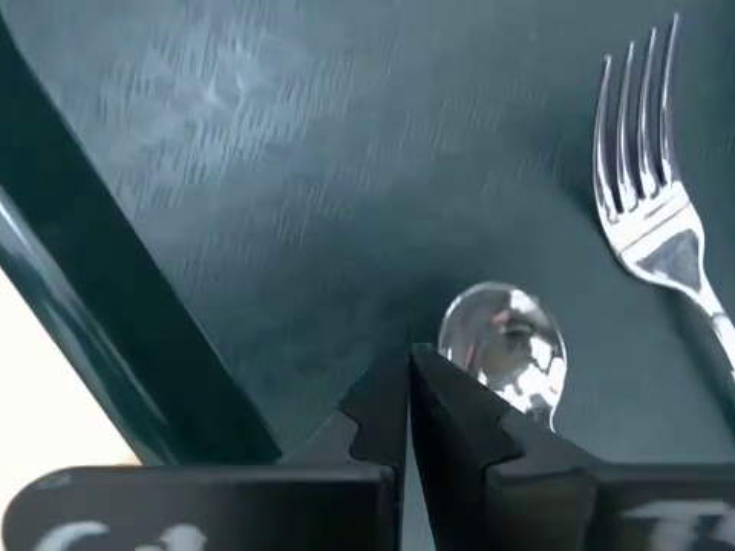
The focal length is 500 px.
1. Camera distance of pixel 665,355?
Approx. 15 cm
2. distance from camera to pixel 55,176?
Approx. 11 cm
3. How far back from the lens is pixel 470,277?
Approx. 14 cm
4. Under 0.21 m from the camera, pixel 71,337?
Yep
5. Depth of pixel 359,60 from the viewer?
Approx. 13 cm
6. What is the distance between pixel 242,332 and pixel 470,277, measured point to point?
Approx. 6 cm
